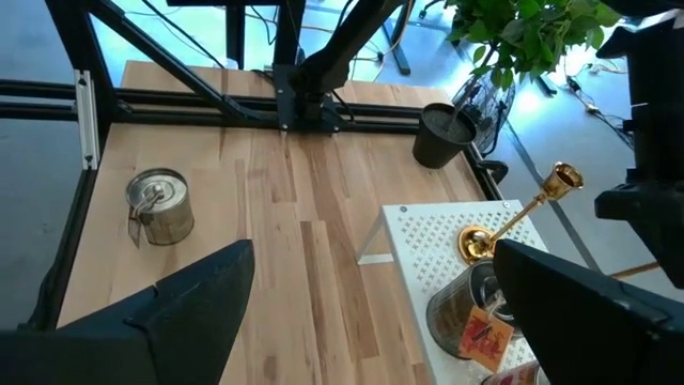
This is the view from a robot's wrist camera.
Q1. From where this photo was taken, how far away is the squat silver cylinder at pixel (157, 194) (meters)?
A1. 0.463 m

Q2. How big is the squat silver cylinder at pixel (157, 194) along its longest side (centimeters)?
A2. 11.1 cm

